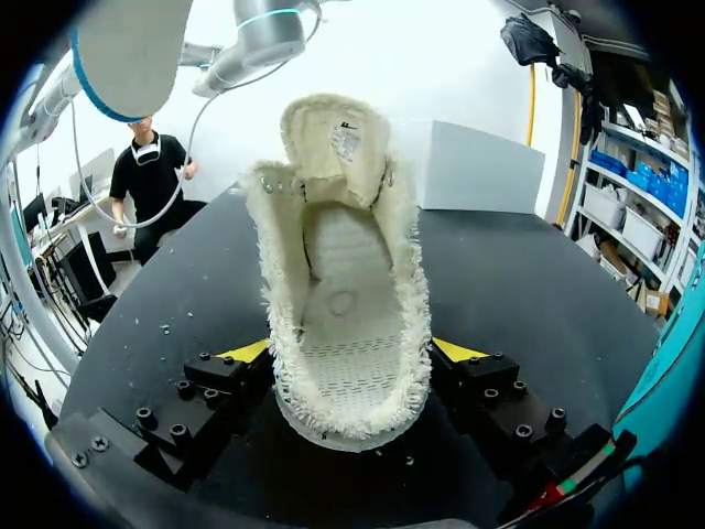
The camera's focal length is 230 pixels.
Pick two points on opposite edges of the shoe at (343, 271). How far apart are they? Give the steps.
Physical span ≈ 7.3 cm
Opposite edges: (264, 284), (421, 260)
Span in the image = √((421 - 264)² + (284 - 260)²) = 159 px
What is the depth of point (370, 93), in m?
1.218
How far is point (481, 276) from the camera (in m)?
0.201
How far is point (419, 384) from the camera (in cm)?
7.0
